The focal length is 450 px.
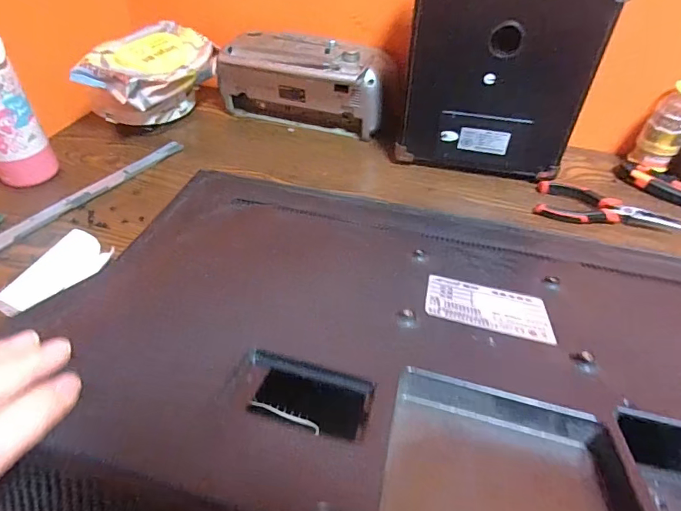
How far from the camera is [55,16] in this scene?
730 mm

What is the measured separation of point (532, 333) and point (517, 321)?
0.046 feet

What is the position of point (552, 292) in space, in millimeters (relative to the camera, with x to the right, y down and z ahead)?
(153, 27, 332)

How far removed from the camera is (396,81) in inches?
25.10

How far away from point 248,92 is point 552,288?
52.5 centimetres

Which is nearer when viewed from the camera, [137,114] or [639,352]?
[639,352]

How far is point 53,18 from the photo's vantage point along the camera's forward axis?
72.9 cm

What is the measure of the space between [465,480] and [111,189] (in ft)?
1.767

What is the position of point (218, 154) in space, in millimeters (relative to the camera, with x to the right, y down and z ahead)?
(-179, -148, 662)

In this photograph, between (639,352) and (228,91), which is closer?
(639,352)

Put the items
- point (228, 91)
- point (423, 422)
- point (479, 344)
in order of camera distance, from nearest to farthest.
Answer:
point (423, 422) → point (479, 344) → point (228, 91)

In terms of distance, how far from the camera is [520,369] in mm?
247

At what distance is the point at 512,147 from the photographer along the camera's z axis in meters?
0.568

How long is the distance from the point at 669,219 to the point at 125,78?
67.3cm

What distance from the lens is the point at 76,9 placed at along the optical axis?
75.8 centimetres

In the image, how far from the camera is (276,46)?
24.85 inches

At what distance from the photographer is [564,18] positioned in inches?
18.75

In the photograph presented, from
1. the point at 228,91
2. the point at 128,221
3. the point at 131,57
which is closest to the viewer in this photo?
the point at 128,221

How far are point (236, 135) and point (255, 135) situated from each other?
0.028 m

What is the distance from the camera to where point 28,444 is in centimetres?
15.6

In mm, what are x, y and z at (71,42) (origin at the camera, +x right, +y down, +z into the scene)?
(-464, -367, 776)

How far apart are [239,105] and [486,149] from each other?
383 millimetres

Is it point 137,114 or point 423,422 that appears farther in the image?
point 137,114
